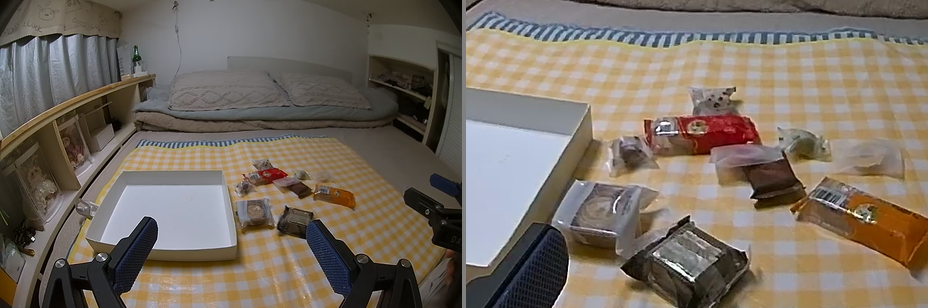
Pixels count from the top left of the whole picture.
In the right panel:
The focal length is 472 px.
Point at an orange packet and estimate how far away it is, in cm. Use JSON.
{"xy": [868, 220], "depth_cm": 38.9}
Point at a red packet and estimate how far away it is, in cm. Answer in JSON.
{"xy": [703, 133], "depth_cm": 52.3}
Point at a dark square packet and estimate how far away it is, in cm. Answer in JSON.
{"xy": [688, 267], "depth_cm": 34.6}
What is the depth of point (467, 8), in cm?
88.6
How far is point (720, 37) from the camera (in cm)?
77.6
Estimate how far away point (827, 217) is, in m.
0.418
